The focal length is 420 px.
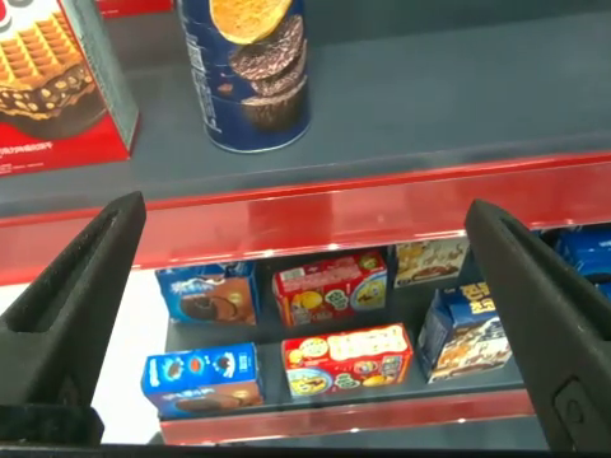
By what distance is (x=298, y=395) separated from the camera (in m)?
0.494

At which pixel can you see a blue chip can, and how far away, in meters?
(246, 64), 0.193 meters

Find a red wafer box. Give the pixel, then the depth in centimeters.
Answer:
[5,76], 19.0 centimeters

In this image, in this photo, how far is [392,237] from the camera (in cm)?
23.1

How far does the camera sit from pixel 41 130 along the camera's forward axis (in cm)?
21.1

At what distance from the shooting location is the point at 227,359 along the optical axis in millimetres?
459

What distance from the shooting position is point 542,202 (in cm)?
23.3

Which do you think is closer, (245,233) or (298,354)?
(245,233)

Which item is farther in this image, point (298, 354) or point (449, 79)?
point (298, 354)

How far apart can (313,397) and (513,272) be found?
0.439m

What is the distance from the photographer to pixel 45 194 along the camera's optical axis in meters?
0.215

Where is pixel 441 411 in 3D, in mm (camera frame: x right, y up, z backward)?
(166, -226, -522)

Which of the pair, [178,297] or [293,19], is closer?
[293,19]

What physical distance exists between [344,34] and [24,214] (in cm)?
24.2

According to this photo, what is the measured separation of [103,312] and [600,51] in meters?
0.329

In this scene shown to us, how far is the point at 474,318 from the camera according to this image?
431mm

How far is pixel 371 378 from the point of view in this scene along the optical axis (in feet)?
1.619

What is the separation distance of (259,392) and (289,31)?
39.2 centimetres

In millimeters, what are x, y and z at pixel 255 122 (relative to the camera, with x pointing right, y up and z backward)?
(-26, 55, -216)
